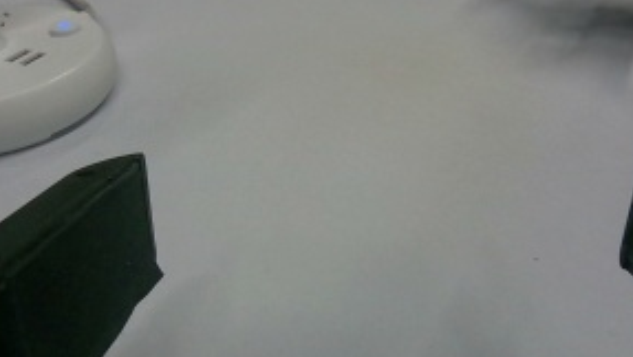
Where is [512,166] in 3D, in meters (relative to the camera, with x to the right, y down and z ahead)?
(0.097, -0.006, 0.230)

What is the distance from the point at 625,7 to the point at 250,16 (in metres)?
0.32

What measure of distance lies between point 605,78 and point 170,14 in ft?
1.01

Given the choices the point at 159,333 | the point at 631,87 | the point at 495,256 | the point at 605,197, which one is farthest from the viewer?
the point at 631,87

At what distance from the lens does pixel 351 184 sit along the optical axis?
21.8cm

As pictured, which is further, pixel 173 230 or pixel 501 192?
pixel 501 192

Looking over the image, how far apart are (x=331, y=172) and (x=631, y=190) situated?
14.2cm

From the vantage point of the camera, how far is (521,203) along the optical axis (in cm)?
21.0

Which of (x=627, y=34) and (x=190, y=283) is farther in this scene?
(x=627, y=34)

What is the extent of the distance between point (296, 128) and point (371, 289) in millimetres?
104

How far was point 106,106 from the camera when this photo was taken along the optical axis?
0.855ft

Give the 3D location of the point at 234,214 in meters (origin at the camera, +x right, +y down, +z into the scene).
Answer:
(-0.034, 0.015, 0.203)

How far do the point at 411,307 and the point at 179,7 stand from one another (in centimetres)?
29.8

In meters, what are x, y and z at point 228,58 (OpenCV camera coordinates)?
(-0.056, -0.077, 0.306)

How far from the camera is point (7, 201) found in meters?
0.21

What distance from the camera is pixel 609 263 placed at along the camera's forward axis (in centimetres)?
18.6

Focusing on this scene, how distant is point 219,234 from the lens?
0.638 ft

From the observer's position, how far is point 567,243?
19.3 centimetres

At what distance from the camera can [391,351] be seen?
6.23 inches

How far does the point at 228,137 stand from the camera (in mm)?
243

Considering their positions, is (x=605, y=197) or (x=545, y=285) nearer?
(x=545, y=285)

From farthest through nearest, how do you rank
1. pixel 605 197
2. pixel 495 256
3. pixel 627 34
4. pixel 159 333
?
pixel 627 34, pixel 605 197, pixel 495 256, pixel 159 333

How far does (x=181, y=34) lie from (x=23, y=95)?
13.5 centimetres
